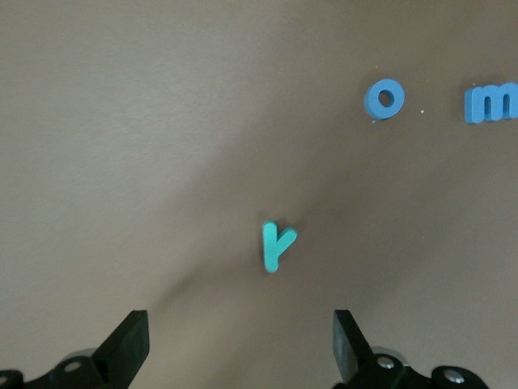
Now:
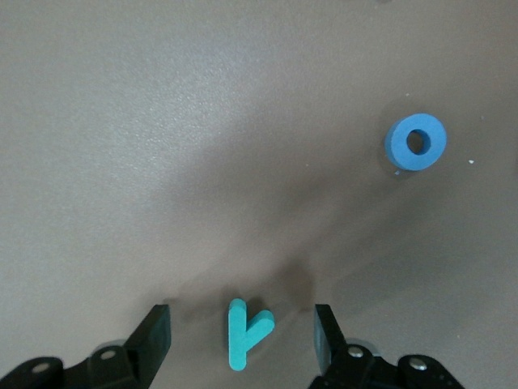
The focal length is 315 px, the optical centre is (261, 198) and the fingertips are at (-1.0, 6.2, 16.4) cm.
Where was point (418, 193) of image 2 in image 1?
[389, 135]
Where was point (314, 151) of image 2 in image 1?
[317, 109]
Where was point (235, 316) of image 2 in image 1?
[268, 232]
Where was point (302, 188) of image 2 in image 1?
[310, 136]
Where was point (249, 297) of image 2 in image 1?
[277, 217]
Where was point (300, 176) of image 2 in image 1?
[308, 128]
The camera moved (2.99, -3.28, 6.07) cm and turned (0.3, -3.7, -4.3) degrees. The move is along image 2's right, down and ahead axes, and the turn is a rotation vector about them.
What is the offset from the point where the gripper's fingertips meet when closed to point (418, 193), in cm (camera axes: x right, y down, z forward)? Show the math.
Same point in image 1: (389, 135)
Lens distortion: small
With the camera's turn undone = (389, 135) rotated by (-0.3, 3.7, 4.3) degrees = (418, 146)
Shift in y = 146 − 193 = -47 px
Pixels from centre = 146 − 198 = -52 px
Depth = (focal length × move down − pixels from centre × move ahead) ÷ shift = (315 × (-3.28) − (-52) × 6.07) ÷ (-47) = (-1033.2 − (-315.64)) ÷ (-47) = -717.56 ÷ (-47) = 15.3 cm
Right of the camera = (x − centre x) × depth ÷ focal length = (418 − 261) × 15.3 ÷ 315 = 7.6 cm
Down from the camera = (y − centre y) × depth ÷ focal length = (193 − 198) × 15.3 ÷ 315 = -0.2 cm
Offset = (right, down, depth) − fingertips = (7.6, -0.2, 15.3) − (-1.0, 6.2, 16.4) = (8.6, -6.4, -1.1) cm
Between the fingers? no
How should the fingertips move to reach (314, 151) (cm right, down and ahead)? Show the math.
Same point in image 1: (317, 109)
Lens distortion: small
With the camera's turn undone = (317, 109) rotated by (-0.3, 3.7, 4.3) degrees = (345, 115)
Shift in y = 115 − 151 = -36 px
Pixels from centre = 115 − 198 = -83 px
Depth = (focal length × move down − pixels from centre × move ahead) ÷ shift = (315 × (-3.28) − (-83) × 6.07) ÷ (-36) = (-1033.2 − (-503.81)) ÷ (-36) = -529.39 ÷ (-36) = 14.7 cm
Right of the camera = (x − centre x) × depth ÷ focal length = (314 − 261) × 14.7 ÷ 315 = 2.5 cm
Down from the camera = (y − centre y) × depth ÷ focal length = (151 − 198) × 14.7 ÷ 315 = -2.2 cm
Offset = (right, down, depth) − fingertips = (2.5, -2.2, 14.7) − (-1.0, 6.2, 16.4) = (3.5, -8.4, -1.7) cm
Between the fingers? no
